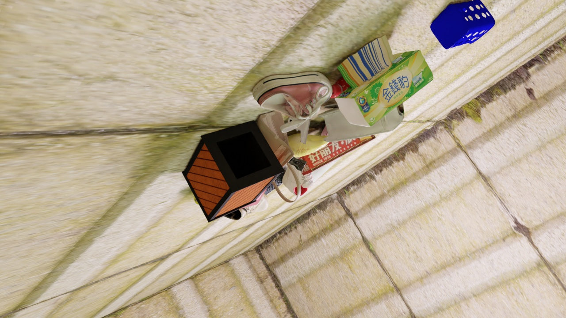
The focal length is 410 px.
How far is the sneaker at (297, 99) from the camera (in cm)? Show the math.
Opposite edges: (252, 95), (332, 88)
True span across the line of sight ≈ 16.7 cm
Span in the image = √((332 − 252)² + (95 − 88)²) = 80 px
Distance = focal length × true span ÷ span in the image = 410 × 16.7 ÷ 80 = 85.6 cm
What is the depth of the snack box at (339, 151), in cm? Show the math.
Opposite edges: (302, 173), (374, 136)
True span across the line of sight ≈ 25.4 cm
Span in the image = √((374 − 302)² + (173 − 136)²) = 81 px
Distance = focal length × true span ÷ span in the image = 410 × 25.4 ÷ 81 = 128.6 cm
